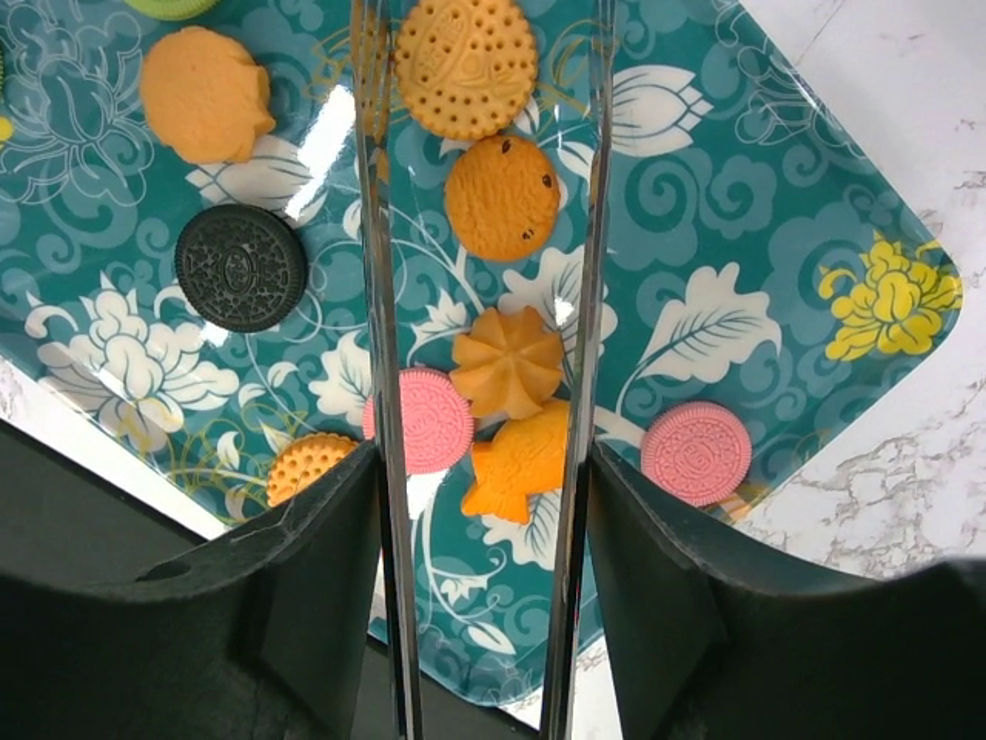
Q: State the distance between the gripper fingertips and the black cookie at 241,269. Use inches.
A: About 4.8 in.
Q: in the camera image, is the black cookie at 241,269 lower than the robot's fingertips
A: No.
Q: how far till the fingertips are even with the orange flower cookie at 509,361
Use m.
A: About 0.062 m.
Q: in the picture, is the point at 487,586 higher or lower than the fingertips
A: Lower.
